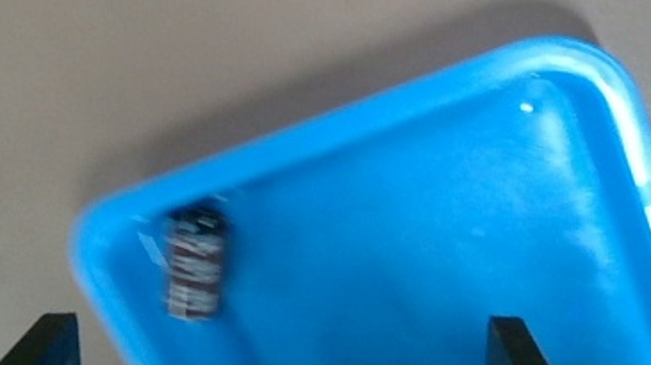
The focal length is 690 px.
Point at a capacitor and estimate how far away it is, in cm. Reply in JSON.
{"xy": [197, 237], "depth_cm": 31.5}
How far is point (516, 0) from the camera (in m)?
0.292
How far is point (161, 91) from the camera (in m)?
0.326
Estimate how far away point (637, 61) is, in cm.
29.4
